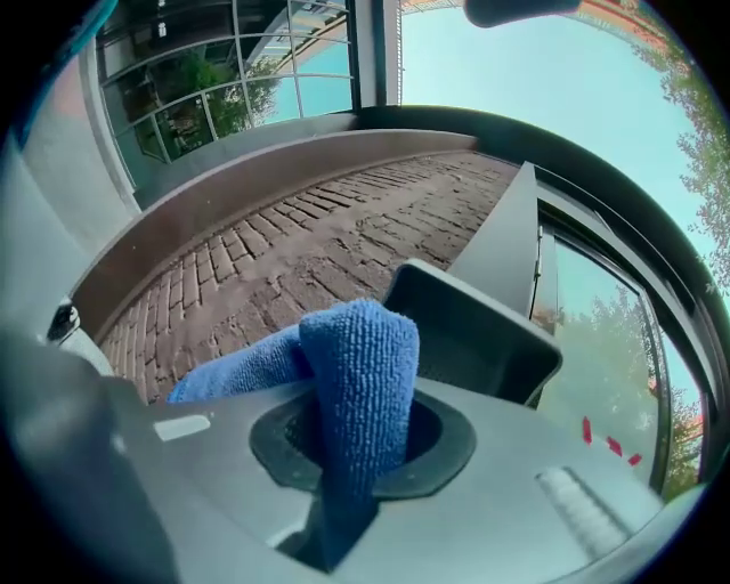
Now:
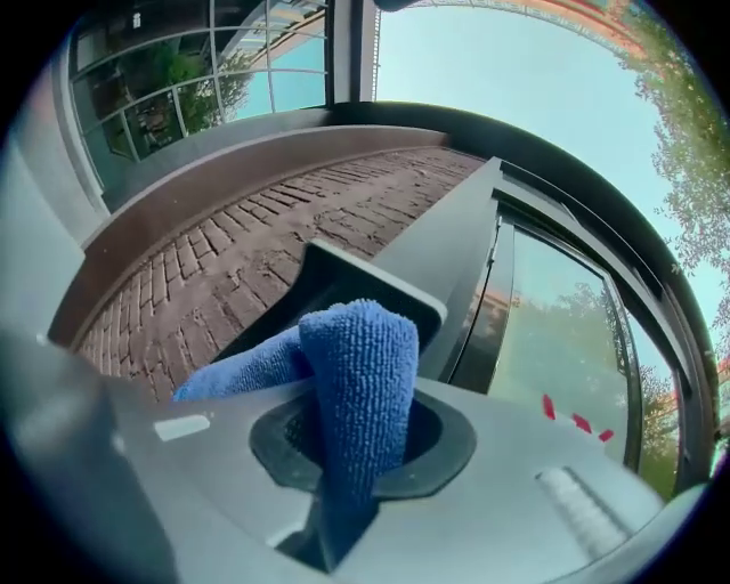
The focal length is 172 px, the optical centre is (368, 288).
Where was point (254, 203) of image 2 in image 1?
[291, 206]
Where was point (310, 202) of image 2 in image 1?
[350, 207]
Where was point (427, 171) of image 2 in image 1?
[463, 177]
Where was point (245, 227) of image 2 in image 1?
[283, 231]
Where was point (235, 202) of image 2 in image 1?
[270, 204]
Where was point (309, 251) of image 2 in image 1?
[405, 274]
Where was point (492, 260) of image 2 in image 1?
[538, 274]
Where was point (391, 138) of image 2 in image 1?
[423, 142]
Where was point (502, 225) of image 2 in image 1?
[543, 235]
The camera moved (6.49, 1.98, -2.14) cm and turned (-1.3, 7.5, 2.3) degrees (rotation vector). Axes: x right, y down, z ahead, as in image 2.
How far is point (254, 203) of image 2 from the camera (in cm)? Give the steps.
Same point in image 1: (291, 206)
Lens distortion: too large to triangulate
Estimated depth ~ 62.7 cm
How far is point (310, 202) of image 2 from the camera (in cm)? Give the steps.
Same point in image 1: (350, 207)
Lens distortion: too large to triangulate
Estimated depth ~ 61.5 cm
